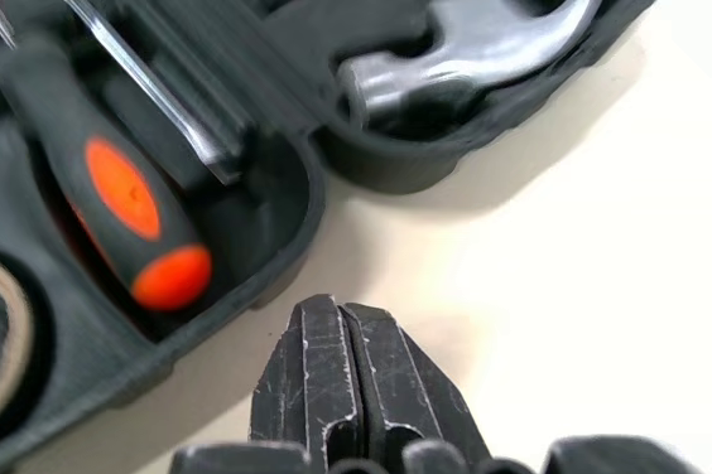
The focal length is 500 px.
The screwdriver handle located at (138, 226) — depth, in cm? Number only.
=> 13.6
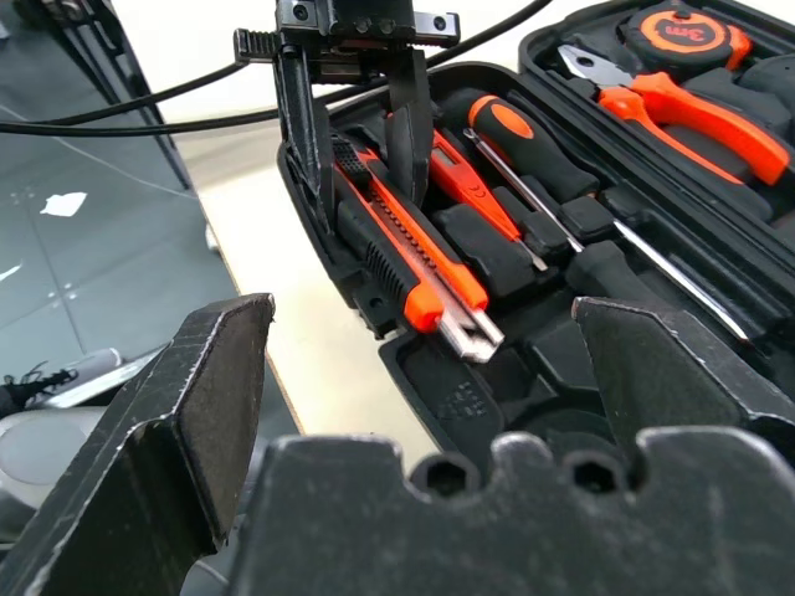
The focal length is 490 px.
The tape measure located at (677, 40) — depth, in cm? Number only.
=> 27.5
